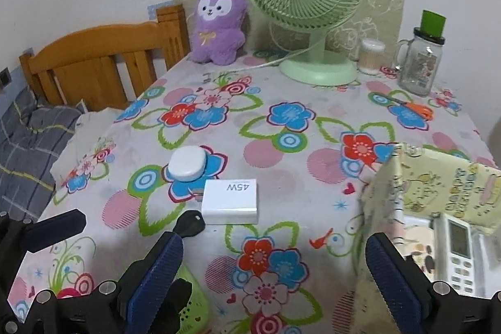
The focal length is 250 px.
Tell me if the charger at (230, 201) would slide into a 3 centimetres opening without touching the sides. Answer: no
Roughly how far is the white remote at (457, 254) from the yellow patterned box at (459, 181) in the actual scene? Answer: 7.1 centimetres
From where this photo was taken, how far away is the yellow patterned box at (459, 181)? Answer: 19.3 centimetres
